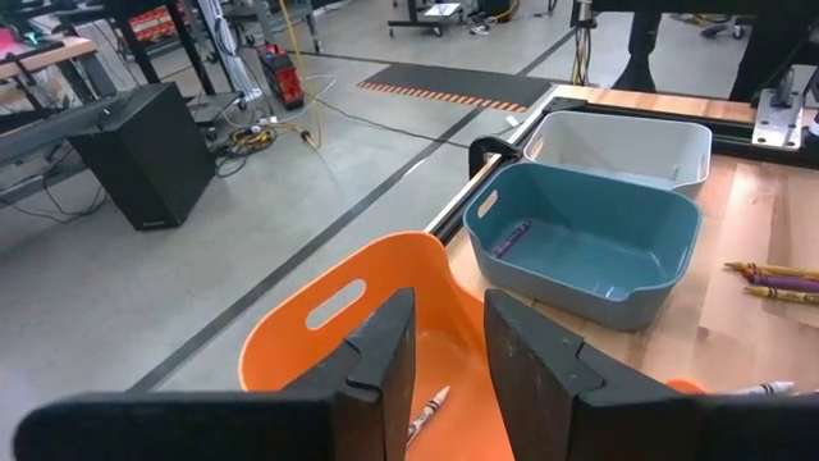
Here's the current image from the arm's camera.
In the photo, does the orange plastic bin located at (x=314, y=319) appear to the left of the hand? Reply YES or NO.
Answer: YES
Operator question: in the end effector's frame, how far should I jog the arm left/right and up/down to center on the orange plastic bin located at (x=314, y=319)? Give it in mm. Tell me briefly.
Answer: Go 95 millimeters left and 133 millimeters down.
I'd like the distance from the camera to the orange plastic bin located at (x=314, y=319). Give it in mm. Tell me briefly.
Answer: Roughly 353 millimeters from the viewpoint.
